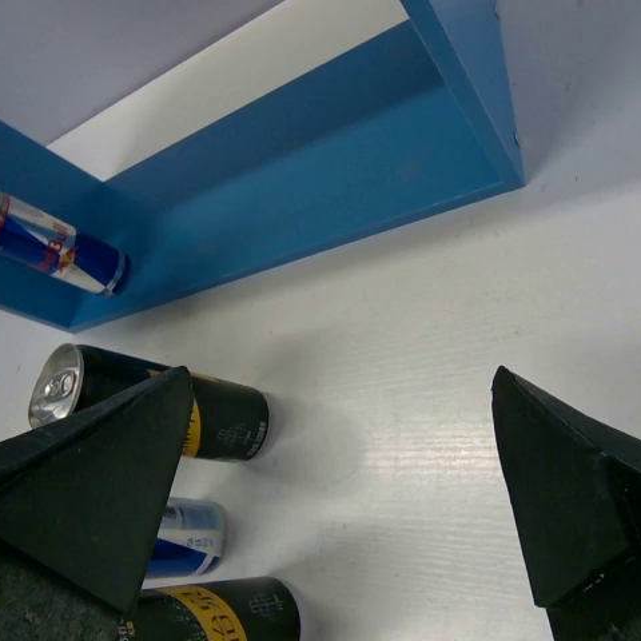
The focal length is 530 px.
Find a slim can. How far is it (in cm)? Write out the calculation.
Position in the image: (191, 537)
Opposite edges: (183, 576), (190, 499)
Apparent size = √((190 - 183)² + (576 - 499)²) = 77 px
Actual size ≈ 5.0 cm
Depth = focal length · actual size / apparent size = 530 · 5.0 / 77 = 34.4 cm
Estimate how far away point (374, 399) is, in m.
0.350
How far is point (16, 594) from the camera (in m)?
0.076
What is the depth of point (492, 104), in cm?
30.3
